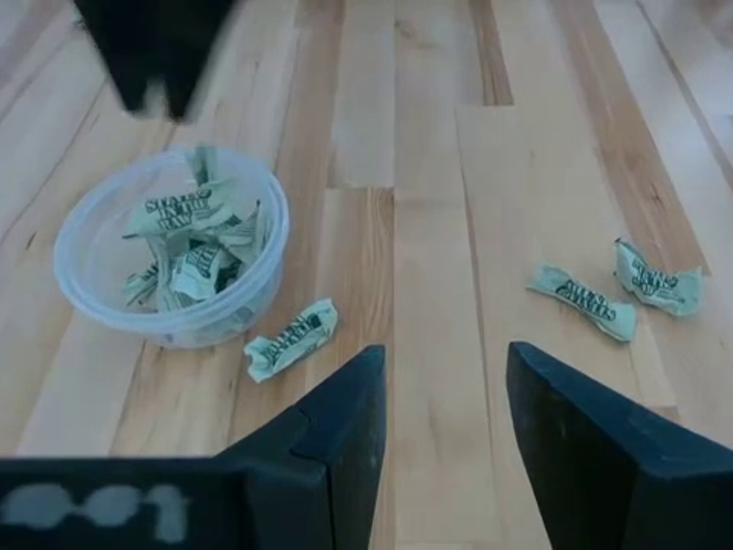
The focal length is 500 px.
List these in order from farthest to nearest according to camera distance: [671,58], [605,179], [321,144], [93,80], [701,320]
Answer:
1. [93,80]
2. [671,58]
3. [321,144]
4. [605,179]
5. [701,320]

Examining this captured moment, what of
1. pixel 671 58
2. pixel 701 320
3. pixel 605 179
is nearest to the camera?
pixel 701 320

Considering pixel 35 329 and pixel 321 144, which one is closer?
pixel 35 329

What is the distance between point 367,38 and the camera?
16.47 inches

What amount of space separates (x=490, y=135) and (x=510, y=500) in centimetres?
23.7

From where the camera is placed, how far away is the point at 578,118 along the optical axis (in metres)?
0.344

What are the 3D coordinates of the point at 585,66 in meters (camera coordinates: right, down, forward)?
(0.174, -0.166, 0.379)

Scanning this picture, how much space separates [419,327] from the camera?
25.8cm

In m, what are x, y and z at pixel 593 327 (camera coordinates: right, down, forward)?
(0.119, 0.028, 0.249)

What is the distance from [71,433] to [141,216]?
0.352 feet

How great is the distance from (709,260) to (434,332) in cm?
16.5

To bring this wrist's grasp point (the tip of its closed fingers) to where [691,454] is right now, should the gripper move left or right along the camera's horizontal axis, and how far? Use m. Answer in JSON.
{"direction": "right", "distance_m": 0.020}

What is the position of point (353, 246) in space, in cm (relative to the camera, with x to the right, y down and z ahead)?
(-0.7, -1.6, 29.2)

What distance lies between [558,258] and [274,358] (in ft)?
0.542

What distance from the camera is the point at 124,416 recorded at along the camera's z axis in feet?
0.800

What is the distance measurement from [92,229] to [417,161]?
19.3cm

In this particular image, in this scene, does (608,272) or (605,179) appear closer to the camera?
(608,272)

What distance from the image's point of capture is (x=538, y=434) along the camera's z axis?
8.4 cm

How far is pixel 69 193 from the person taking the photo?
335 millimetres

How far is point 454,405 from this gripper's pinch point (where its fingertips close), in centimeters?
13.3

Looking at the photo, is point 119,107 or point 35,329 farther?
point 119,107

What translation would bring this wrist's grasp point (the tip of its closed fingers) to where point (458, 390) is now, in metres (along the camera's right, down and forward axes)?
(0.026, 0.036, 0.128)

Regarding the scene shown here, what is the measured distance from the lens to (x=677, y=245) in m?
0.274

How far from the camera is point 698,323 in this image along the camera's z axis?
24.5 cm

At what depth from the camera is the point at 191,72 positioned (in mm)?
219

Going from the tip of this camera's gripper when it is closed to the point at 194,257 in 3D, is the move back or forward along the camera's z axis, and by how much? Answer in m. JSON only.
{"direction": "forward", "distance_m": 0.125}

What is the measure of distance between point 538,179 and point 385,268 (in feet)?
0.393
